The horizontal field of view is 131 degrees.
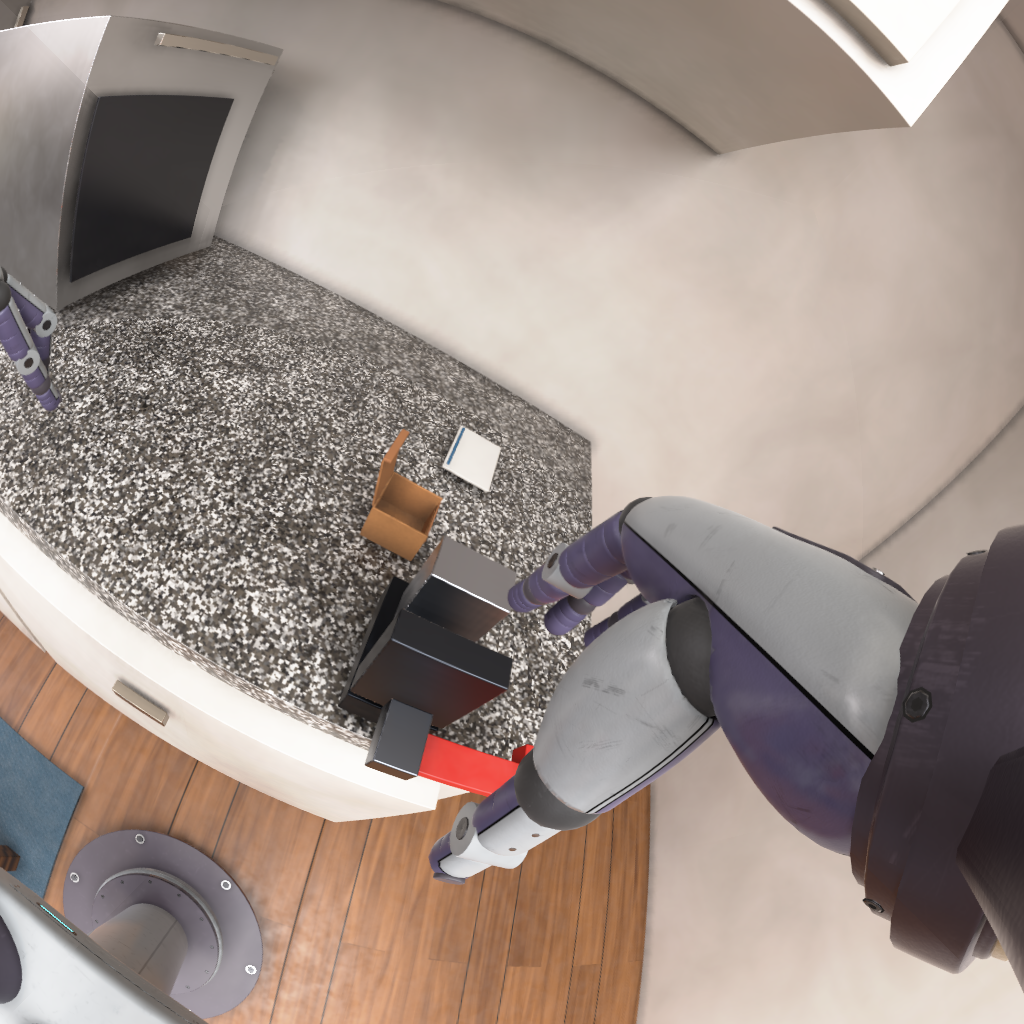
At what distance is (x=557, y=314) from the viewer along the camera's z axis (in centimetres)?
93.8

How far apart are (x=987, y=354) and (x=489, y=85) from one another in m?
1.489

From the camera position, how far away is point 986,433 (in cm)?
84.6

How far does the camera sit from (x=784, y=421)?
3.304 feet

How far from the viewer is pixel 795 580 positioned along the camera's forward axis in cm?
6.1

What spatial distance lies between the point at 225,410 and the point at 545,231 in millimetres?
715

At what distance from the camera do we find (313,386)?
706 mm

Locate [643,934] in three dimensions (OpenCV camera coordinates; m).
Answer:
(0.496, 1.595, 1.095)

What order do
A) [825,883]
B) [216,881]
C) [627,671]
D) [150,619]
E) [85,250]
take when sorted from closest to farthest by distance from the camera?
[627,671], [150,619], [85,250], [216,881], [825,883]

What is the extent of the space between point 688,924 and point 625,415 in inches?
67.82

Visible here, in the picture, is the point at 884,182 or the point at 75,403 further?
the point at 884,182

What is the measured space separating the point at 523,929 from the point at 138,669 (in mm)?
1364

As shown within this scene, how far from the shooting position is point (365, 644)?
0.436 m

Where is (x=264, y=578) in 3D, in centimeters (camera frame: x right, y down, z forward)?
(-28.7, 7.7, 45.9)

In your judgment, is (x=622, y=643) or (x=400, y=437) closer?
(x=622, y=643)

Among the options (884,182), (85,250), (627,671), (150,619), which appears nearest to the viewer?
(627,671)

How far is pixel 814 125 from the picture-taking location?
29.1 centimetres

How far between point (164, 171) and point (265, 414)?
502mm

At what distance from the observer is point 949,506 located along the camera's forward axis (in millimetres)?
969

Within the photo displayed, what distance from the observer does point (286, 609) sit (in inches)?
17.83

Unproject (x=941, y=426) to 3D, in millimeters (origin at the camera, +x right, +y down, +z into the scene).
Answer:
(1299, -259, 888)

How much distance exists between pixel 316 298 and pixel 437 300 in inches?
11.37

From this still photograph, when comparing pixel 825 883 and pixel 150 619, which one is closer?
pixel 150 619
